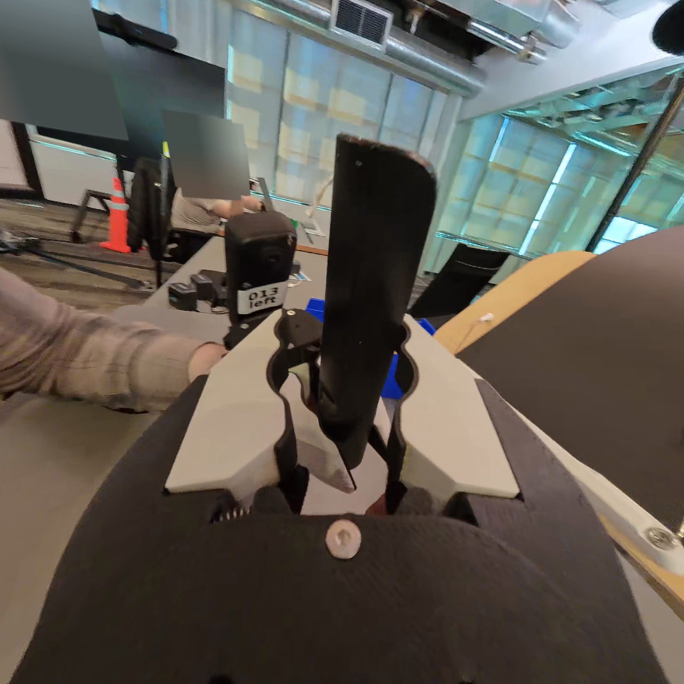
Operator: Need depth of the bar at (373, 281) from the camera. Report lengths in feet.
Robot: Looks like 0.3 ft.
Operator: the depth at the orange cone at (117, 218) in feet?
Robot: 9.8 ft, roughly.
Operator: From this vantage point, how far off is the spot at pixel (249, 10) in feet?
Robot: I'd estimate 11.6 ft.
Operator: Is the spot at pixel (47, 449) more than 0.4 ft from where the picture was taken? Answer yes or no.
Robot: Yes
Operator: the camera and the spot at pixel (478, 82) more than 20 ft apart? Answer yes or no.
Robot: No
